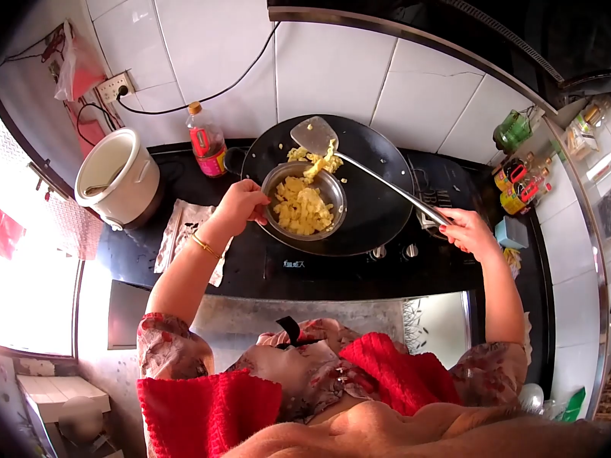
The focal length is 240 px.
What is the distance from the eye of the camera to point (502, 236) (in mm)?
657

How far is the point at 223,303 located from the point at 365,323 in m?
0.888

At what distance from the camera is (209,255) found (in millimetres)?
342

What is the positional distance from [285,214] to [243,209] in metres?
0.106

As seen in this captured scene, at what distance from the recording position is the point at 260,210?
42.4 cm

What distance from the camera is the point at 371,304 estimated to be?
1.397 m

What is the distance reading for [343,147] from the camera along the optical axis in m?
0.649

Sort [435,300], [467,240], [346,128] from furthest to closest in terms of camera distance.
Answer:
1. [435,300]
2. [346,128]
3. [467,240]

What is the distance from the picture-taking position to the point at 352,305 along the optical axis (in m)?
1.377

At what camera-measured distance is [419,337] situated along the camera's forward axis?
1.030 metres

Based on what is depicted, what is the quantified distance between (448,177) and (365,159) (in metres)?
0.341

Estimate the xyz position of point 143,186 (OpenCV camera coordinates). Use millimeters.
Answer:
(-467, -122, 552)

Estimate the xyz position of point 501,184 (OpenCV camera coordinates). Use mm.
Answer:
(892, -207, 781)

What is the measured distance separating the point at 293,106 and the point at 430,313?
1.035 meters

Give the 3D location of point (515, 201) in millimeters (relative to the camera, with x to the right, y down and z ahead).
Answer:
(864, -114, 678)

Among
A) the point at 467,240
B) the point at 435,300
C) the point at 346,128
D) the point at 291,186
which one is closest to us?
the point at 467,240

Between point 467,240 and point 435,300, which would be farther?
point 435,300

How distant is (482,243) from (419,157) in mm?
555

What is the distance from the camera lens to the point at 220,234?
1.151 ft

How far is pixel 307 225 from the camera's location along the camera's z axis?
459mm

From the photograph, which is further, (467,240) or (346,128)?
(346,128)

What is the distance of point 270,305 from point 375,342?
1.186 meters
